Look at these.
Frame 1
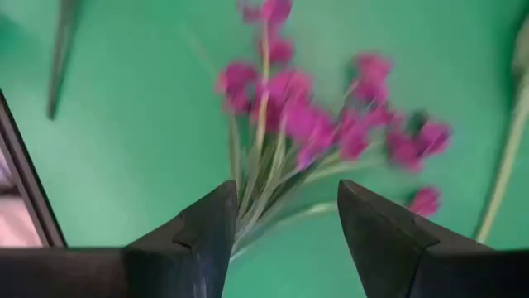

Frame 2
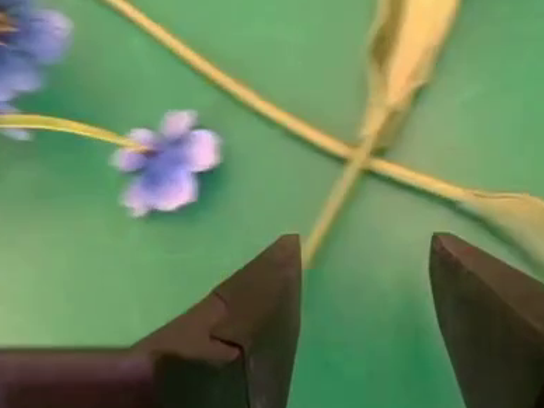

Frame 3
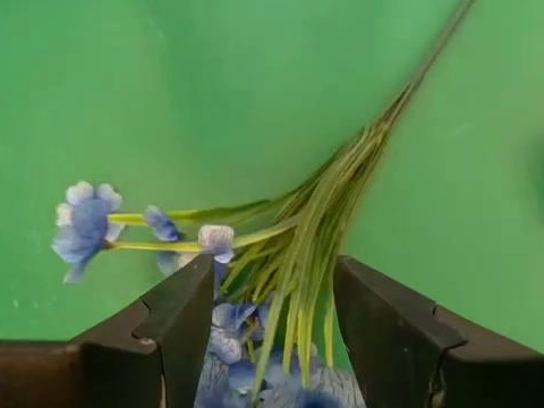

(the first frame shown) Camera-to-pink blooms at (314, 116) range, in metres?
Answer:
0.193 m.
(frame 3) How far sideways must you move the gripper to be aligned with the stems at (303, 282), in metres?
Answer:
Right by 0.027 m.
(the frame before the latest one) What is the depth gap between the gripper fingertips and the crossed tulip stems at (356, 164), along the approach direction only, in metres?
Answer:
0.042 m.
